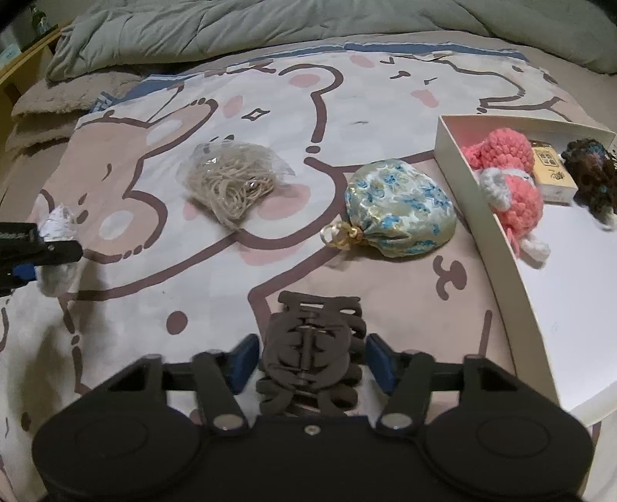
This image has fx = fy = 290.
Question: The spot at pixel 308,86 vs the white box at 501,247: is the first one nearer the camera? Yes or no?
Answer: No.

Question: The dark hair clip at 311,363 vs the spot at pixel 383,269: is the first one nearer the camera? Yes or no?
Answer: Yes.

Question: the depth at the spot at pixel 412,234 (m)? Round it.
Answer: Looks like 0.19 m.

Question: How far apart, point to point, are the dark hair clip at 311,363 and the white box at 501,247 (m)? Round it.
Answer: ~0.14 m

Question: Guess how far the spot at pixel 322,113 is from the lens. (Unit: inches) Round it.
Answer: Maybe 12 in.

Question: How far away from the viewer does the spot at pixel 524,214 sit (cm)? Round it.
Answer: 17 cm from the camera.

